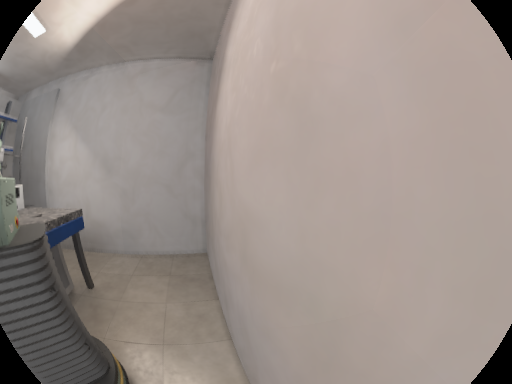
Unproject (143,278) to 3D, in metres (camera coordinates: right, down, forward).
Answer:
(-1.275, 0.981, 1.506)

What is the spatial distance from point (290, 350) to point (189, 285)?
1667 mm

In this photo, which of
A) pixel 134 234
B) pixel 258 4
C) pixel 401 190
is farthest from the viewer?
pixel 134 234

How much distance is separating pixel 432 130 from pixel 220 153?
0.914m

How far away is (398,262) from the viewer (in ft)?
0.321

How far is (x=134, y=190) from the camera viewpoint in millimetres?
1973

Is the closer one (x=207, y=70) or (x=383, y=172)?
(x=383, y=172)

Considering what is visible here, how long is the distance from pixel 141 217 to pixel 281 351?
242.0cm

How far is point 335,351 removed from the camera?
138 mm

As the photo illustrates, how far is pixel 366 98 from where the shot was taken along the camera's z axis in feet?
0.400

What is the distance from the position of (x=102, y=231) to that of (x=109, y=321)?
1.579 meters

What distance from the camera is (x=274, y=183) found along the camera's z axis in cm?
31.2

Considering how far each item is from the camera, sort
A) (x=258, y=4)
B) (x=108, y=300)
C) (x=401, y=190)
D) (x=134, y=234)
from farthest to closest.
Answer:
(x=134, y=234) > (x=108, y=300) > (x=258, y=4) > (x=401, y=190)

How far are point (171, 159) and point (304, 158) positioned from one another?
228.7cm

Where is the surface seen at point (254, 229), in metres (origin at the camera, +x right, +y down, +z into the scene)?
(-0.004, 0.092, 0.418)

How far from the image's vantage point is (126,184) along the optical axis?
1.922m

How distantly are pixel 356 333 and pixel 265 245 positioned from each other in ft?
0.833

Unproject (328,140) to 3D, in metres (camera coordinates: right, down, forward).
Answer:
(0.082, -0.058, 0.179)

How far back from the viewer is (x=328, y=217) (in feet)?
0.601

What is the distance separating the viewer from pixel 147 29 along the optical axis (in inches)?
45.06

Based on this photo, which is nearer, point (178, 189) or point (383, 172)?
point (383, 172)

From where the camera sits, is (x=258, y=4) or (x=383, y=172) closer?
(x=383, y=172)

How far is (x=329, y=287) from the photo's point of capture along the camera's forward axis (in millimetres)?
172
